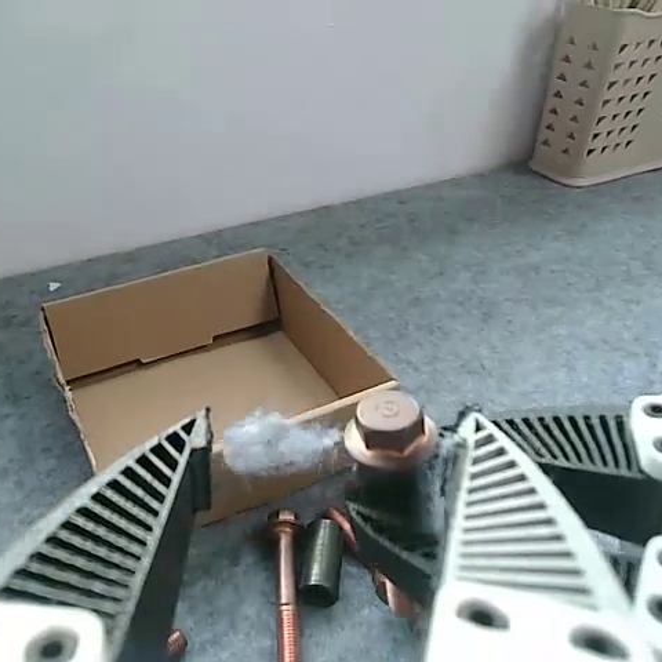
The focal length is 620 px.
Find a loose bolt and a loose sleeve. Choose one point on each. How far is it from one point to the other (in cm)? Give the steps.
Loose bolt: pixel (284, 578), depth ≈ 27.7 cm
Loose sleeve: pixel (322, 559), depth ≈ 27.7 cm
Difference in the image plane ≈ 1.9 cm
Depth difference = 27.7 − 27.7 = 0.0 cm
Straight-line distance = √(difference in the image plane² + depth difference²) = √(1.9² + 0.0²) = 1.9 cm
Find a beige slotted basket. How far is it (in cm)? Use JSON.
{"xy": [617, 91], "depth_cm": 56.1}
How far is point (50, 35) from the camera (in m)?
0.420
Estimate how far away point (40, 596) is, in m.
0.076
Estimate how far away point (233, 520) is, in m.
0.311
